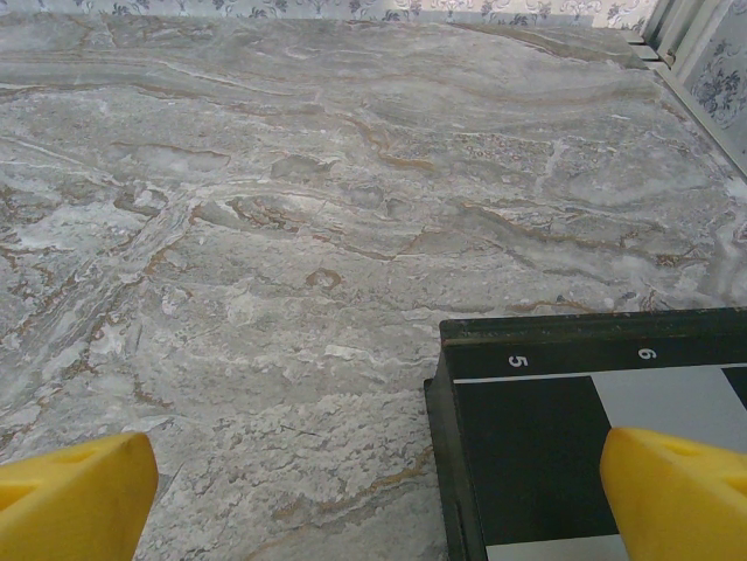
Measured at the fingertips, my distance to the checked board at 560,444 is 52 mm.
